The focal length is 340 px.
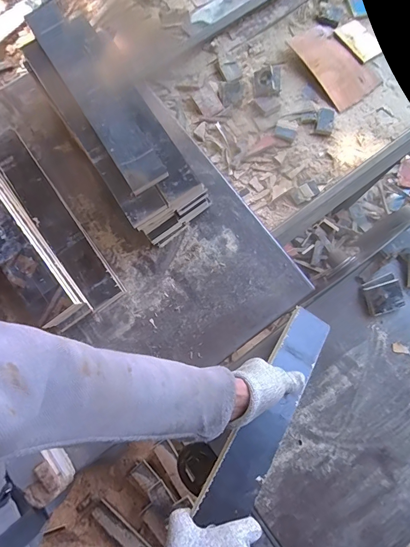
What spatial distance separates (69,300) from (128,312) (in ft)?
0.363

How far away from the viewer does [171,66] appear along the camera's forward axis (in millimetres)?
782

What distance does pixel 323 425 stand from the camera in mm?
568

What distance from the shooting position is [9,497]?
0.430 meters

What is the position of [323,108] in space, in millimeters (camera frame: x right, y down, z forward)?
(270, -375, 769)

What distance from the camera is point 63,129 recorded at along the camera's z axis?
0.678 m

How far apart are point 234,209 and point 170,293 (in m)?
0.201

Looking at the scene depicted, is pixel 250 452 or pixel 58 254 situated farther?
pixel 58 254

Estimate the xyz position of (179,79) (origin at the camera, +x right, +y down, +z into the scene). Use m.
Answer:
(-0.058, -0.442, 0.772)

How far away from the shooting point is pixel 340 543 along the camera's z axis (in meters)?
0.536

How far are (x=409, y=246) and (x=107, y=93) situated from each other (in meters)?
0.593

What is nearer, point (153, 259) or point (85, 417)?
point (85, 417)

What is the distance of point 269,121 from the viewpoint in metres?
0.759

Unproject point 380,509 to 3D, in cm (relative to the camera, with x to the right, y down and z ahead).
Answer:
(28.2, 38.0, 54.6)

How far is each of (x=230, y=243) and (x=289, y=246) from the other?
0.551 meters

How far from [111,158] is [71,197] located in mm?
166

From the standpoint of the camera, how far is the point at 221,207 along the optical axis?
649 mm

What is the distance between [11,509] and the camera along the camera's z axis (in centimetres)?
42.4

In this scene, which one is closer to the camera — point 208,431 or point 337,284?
point 208,431

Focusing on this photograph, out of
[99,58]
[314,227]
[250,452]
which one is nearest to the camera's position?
[250,452]

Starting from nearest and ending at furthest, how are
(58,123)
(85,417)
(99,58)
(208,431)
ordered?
1. (85,417)
2. (208,431)
3. (99,58)
4. (58,123)

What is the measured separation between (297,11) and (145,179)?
641 millimetres

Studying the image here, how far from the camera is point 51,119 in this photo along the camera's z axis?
2.246 ft
